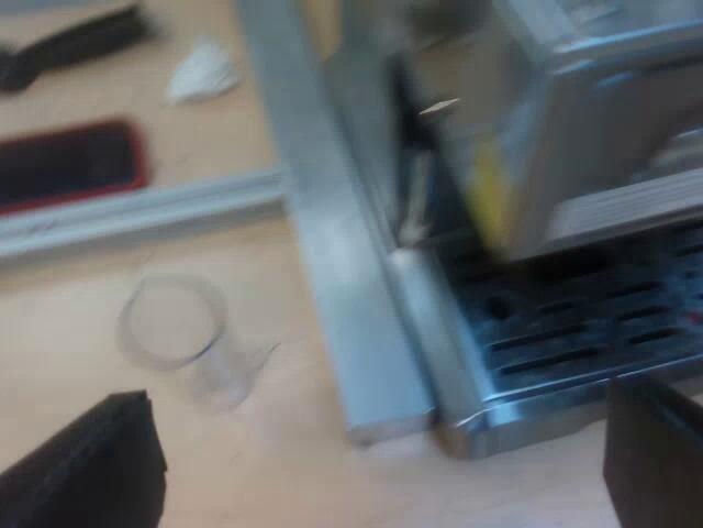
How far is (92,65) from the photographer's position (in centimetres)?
58.2

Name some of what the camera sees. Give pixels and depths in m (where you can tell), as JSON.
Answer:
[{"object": "pale wooden table", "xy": [252, 484], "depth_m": 0.416}, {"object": "clear measuring glass", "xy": [176, 336]}, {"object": "drip tray", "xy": [571, 330], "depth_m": 0.400}, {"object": "aluminium rail", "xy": [330, 253], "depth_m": 0.433}, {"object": "espresso machine", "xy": [593, 132], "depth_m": 0.185}]

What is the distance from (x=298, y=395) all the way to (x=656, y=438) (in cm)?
35.6

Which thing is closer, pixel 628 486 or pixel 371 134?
pixel 628 486

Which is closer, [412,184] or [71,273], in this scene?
[412,184]

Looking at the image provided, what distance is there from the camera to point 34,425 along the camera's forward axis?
436mm

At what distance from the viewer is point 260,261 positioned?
0.490 m

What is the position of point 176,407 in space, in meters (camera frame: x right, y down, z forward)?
(-0.121, 0.083, 0.439)

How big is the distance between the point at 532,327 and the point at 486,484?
102 millimetres

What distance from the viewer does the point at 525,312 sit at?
405 mm

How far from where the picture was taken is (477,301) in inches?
16.09

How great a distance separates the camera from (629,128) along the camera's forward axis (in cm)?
18.9

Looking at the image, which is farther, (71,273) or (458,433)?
(71,273)

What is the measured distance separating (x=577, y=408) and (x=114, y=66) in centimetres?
46.8

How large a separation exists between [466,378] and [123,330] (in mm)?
240

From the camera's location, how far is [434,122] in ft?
0.937

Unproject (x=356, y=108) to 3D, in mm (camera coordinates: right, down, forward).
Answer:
(-3, -124, 479)

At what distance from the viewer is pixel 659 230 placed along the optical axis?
0.430 m
